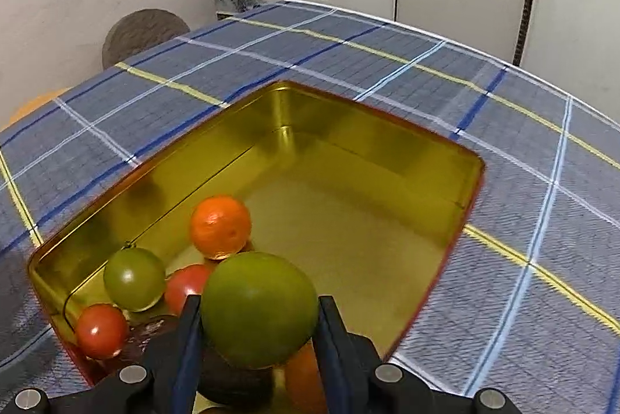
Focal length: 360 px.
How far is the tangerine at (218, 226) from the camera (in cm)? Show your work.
True size ≈ 3.7 cm
Edge pixels: (190, 236), (250, 216)
Size in pixels = √((250 - 190)² + (236 - 216)²) = 63 px
Distance from the camera = focal length · true size / size in pixels = 360 · 3.7 / 63 = 21.1 cm
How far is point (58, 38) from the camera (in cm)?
125.2
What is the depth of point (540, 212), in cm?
21.5
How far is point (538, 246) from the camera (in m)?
0.196
